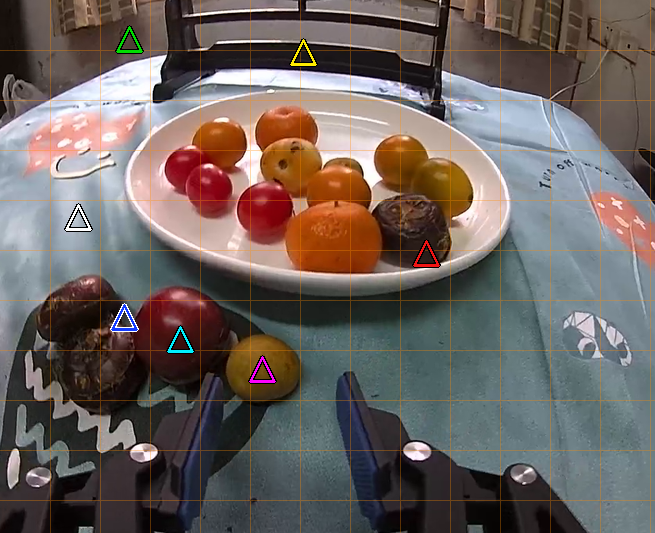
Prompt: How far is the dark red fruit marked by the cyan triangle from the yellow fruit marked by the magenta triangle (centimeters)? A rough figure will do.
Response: 3 cm

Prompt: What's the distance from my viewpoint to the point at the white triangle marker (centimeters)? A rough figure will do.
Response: 22 cm

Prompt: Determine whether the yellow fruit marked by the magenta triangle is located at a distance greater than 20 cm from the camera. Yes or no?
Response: no

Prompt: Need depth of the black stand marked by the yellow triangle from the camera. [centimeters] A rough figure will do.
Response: 41 cm

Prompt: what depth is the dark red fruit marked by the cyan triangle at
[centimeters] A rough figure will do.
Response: 12 cm

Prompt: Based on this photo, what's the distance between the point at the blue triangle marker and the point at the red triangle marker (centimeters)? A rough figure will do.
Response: 16 cm

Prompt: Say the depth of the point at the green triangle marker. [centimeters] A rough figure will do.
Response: 95 cm

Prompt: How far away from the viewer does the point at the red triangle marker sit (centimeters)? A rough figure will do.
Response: 18 cm

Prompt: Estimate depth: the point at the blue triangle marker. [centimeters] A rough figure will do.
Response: 16 cm

